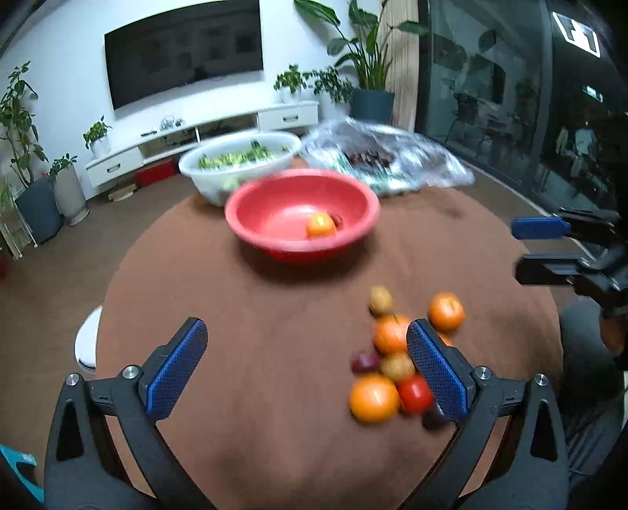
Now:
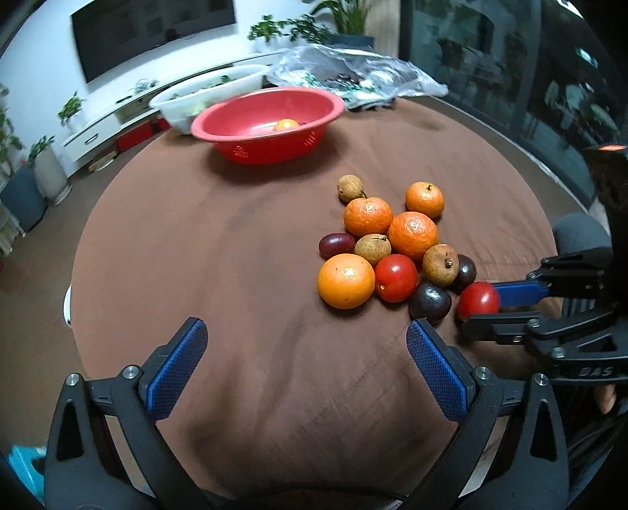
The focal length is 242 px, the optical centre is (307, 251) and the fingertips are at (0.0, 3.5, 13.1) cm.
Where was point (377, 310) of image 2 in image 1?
[399, 423]
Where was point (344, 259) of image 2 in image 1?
[373, 382]
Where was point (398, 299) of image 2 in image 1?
[418, 414]
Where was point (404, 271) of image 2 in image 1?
[424, 393]
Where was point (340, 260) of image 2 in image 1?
[369, 382]
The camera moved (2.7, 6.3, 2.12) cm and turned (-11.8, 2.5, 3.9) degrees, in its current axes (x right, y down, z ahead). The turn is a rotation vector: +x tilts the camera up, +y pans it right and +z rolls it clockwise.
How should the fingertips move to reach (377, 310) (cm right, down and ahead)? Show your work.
In image 1: (399, 423)
Lens distortion: too large to triangulate
Estimated depth: about 17.3 cm
Right of the camera: about 5.3 cm
Down from the camera: about 4.4 cm
From the fingertips = (right, down, depth) - fingertips = (5.3, 4.4, 17.3) - (0.0, 3.5, 13.1) = (5.3, 0.9, 4.2) cm
Is that point where the fingertips would close? no
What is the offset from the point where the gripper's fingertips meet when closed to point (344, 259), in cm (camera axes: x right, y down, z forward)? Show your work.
In image 1: (373, 382)
Lens distortion: too large to triangulate
Estimated depth: about 16.3 cm
Right of the camera = (x - centre x) * depth / focal length = (344 - 307) * 16.3 / 242 = 2.5 cm
Down from the camera = (y - centre y) * depth / focal length = (259 - 251) * 16.3 / 242 = 0.5 cm
From the fingertips = (right, down, depth) - fingertips = (2.5, 0.5, 16.3) - (0.0, 3.5, 13.1) = (2.5, -3.0, 3.2) cm
Is that point where the fingertips would close? no
